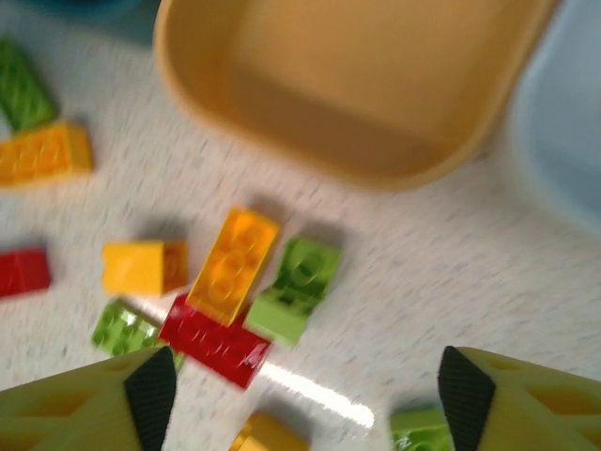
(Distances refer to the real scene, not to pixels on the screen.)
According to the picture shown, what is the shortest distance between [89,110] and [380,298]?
0.775ft

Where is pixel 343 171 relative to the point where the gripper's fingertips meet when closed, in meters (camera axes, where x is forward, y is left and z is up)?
(0.071, -0.017, 0.060)

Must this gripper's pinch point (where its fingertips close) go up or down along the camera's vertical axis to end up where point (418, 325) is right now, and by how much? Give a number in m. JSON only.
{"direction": "down", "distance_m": 0.023}

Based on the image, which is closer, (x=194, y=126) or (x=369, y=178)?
(x=369, y=178)

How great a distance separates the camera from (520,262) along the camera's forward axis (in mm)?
212

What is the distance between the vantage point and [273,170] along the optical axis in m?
0.23

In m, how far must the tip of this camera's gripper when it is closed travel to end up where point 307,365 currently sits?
0.15

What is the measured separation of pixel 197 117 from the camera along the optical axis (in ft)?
0.57

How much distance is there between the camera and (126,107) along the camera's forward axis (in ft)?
0.83

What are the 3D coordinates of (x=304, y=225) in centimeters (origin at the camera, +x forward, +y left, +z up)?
(23.2, -0.2, 0.3)

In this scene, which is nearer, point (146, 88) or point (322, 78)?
point (322, 78)

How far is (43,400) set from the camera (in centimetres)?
6.8

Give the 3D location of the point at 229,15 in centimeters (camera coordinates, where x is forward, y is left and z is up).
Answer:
(21.2, 4.2, 12.4)

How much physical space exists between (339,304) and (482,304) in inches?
3.31

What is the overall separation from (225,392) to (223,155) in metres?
0.16

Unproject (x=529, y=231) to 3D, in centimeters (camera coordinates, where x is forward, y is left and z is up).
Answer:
(21.1, -13.1, -0.1)

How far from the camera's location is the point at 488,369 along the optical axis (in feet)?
0.24

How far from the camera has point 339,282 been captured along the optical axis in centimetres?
22.9

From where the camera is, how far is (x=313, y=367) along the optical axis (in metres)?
0.23

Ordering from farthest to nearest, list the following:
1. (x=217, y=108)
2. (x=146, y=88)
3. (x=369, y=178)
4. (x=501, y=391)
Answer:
(x=146, y=88), (x=217, y=108), (x=369, y=178), (x=501, y=391)

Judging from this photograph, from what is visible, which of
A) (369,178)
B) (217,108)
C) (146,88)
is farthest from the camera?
(146,88)

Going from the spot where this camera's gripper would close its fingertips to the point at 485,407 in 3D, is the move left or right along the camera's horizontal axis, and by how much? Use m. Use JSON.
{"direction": "right", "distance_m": 0.035}

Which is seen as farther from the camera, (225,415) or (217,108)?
(225,415)

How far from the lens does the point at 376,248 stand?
0.738 ft

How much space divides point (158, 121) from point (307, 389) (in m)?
0.20

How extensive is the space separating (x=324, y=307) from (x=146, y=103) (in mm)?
181

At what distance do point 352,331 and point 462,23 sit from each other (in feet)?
0.64
